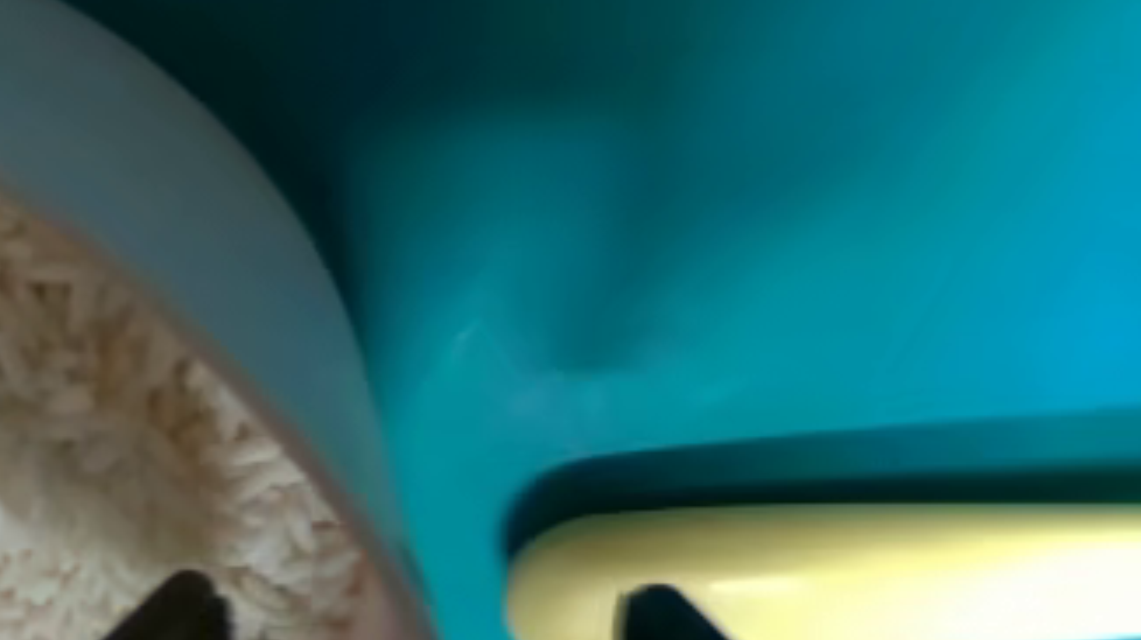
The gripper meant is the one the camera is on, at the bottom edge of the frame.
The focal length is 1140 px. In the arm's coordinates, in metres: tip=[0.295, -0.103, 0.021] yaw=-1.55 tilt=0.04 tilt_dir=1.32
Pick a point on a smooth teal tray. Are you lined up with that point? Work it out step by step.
Smooth teal tray: pixel (957, 134)
Going straight down, the gripper lands at: (426, 457)
Error right in the image ≈ 0.046 m
Error up in the image ≈ 0.036 m
Image right, in the arm's axes = (cos(yaw), sin(yaw)) = (cos(-1.55), sin(-1.55)) = (0.021, -1.000)
Image up, in the arm's axes = (-sin(yaw), cos(yaw)) = (1.000, 0.021)
Move = error right × image right + error up × image up = 0.046 × (0.021, -1.000) + 0.036 × (1.000, 0.021) = (0.037, -0.045) m
New position = tip + move = (0.295, -0.103) + (0.037, -0.045) = (0.332, -0.148) m
Length of the move = √(0.037² + (-0.045)²) = 0.058 m
Lined up (within 0.02 m)? 0.058 ≥ 0.02, so no
